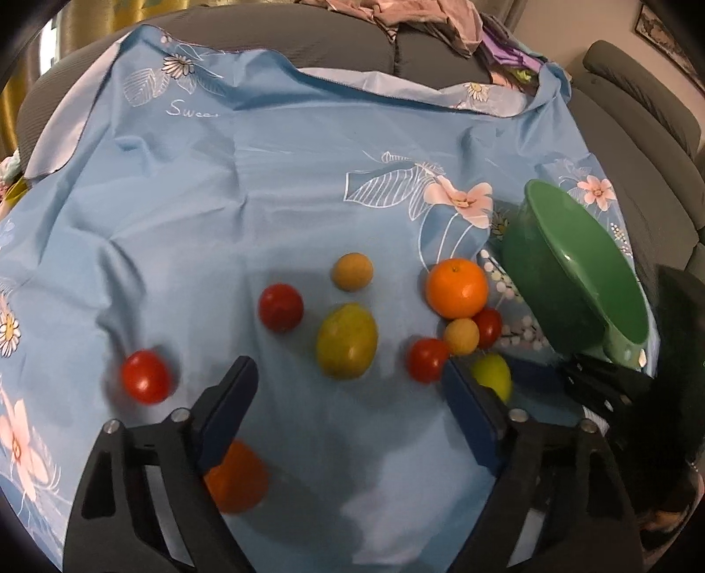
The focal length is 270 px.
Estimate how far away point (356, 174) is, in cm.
22.1
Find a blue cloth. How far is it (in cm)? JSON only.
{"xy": [264, 185], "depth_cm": 19.3}
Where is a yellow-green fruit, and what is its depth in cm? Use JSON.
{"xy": [346, 340], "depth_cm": 13.9}
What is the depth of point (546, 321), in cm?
16.9
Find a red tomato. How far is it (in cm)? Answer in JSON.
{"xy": [145, 382], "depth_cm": 10.6}
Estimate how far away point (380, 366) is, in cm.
16.6
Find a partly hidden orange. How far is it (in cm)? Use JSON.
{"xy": [238, 481], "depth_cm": 8.8}
